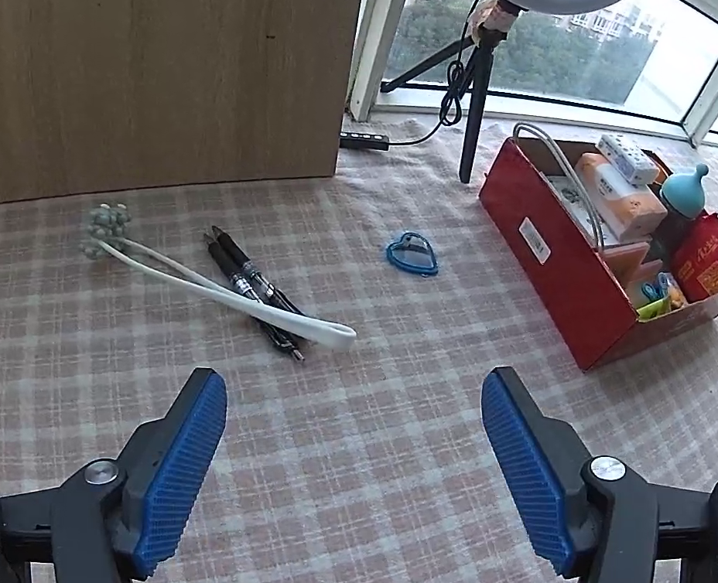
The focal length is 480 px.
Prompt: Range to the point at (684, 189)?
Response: 488 mm

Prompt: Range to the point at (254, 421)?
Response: 326 mm

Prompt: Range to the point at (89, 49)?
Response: 324 mm

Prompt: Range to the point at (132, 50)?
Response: 342 mm

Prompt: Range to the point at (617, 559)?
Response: 54 mm

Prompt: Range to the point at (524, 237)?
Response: 477 mm

